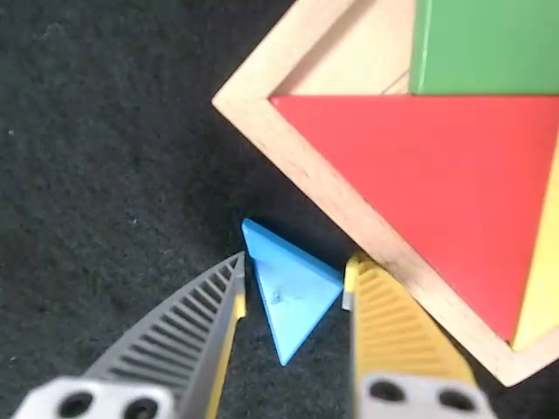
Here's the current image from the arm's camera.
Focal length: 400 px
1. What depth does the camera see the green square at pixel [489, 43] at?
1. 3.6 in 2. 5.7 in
1
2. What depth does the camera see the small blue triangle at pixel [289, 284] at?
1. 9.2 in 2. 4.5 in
2
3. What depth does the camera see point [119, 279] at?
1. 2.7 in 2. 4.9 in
2
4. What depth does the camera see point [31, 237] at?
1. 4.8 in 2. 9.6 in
1
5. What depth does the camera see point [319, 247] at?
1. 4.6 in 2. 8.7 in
1
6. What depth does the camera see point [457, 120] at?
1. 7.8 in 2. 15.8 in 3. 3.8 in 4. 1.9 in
3
